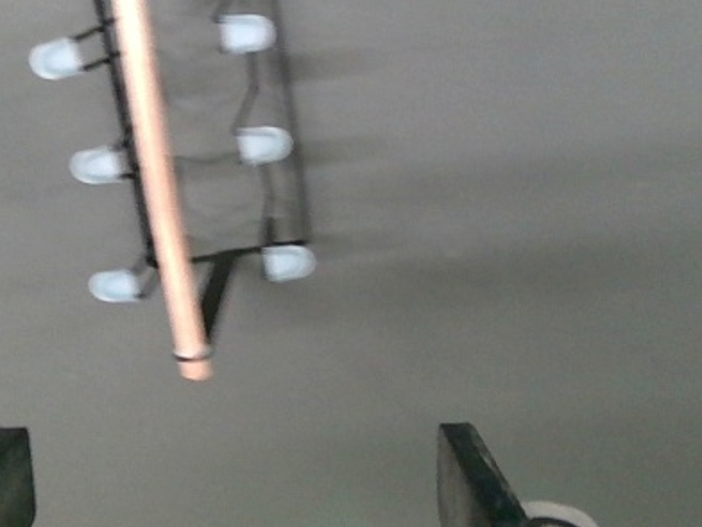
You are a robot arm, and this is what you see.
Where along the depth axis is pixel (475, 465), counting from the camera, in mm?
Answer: about 134 mm
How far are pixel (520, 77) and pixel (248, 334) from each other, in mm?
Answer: about 300 mm
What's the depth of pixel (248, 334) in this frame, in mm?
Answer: about 590 mm
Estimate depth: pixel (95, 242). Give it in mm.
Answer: about 552 mm
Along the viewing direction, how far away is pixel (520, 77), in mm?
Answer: about 528 mm
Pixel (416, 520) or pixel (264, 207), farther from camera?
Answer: pixel (416, 520)
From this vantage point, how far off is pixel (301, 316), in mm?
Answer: about 587 mm
